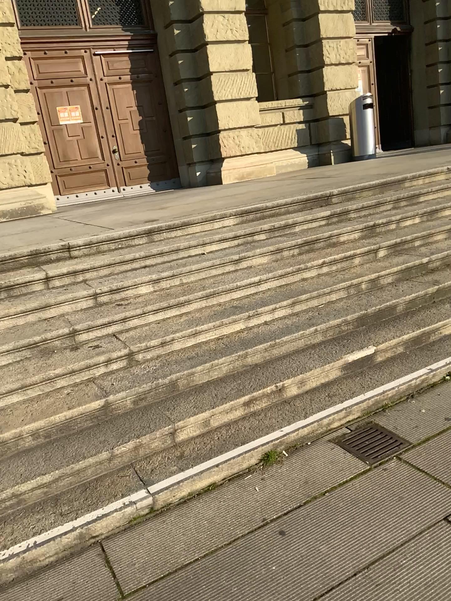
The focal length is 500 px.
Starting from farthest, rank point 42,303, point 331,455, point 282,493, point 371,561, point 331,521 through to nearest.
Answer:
point 42,303 > point 331,455 > point 282,493 > point 331,521 > point 371,561

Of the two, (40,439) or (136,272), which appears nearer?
(40,439)

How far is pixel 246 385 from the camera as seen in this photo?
3039 mm

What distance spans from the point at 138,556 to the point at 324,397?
1.43 meters

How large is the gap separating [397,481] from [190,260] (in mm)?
2376

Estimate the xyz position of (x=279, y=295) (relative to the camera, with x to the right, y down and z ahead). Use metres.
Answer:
(0.43, 0.01, 3.85)

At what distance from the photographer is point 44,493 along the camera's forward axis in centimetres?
240

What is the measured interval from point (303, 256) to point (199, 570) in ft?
9.33

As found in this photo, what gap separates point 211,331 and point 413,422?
139cm

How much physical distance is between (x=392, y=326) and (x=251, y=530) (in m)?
1.97

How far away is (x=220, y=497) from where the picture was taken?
7.96ft

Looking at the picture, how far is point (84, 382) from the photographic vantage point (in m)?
2.96

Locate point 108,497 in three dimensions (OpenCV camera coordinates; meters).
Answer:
(-0.56, 0.98, 2.40)

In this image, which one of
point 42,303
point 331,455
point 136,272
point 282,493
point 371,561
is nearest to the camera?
point 371,561

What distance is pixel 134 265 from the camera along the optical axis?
3.98 meters

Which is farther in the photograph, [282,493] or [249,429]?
[249,429]

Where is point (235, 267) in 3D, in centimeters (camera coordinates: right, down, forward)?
(9, -22, 408)

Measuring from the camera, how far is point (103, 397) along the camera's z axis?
2.88 meters

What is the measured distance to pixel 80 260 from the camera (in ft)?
13.2

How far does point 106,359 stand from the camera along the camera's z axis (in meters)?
3.13

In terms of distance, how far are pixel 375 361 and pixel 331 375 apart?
0.37 m

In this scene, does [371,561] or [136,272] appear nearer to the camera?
[371,561]

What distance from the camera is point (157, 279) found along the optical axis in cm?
386
